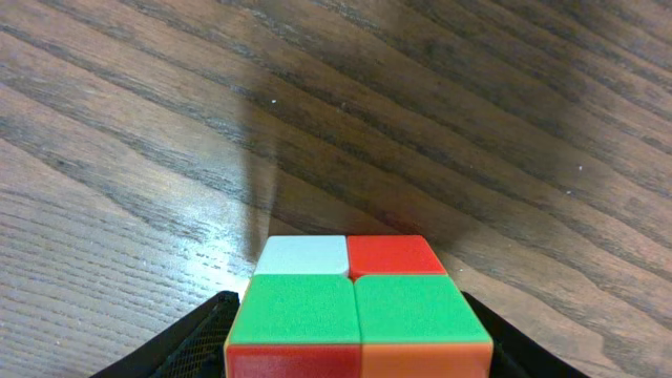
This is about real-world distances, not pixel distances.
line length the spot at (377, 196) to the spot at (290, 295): 4.3 cm.
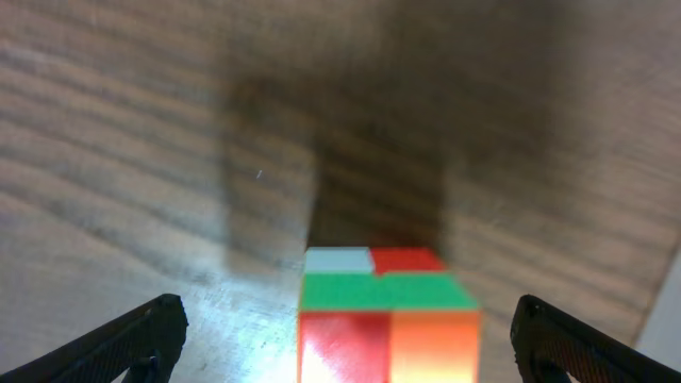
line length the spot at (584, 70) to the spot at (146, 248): 18.4 cm.
